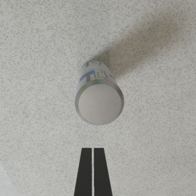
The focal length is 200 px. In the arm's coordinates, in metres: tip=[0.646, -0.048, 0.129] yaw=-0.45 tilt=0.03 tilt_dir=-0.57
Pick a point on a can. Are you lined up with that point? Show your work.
Can: at (98, 94)
Where the gripper would land: (89, 100)
Error right in the picture ≈ 0.009 m
Error up in the picture ≈ 0.006 m
Picture right, in the arm's axes = (cos(yaw), sin(yaw)) = (cos(-0.45), sin(-0.45)) = (0.900, -0.435)
Picture up, in the arm's axes = (-sin(yaw), cos(yaw)) = (0.435, 0.900)
Move = error right · picture right + error up · picture up = 0.009 · (0.900, -0.435) + 0.006 · (0.435, 0.900) = (0.011, 0.001) m
New position = tip + move = (0.646, -0.048) + (0.011, 0.001) = (0.657, -0.047) m
Distance to move = √(0.011² + 0.001²) = 0.011 m
Lined up (within 0.02 m)? 0.011 < 0.02, so yes
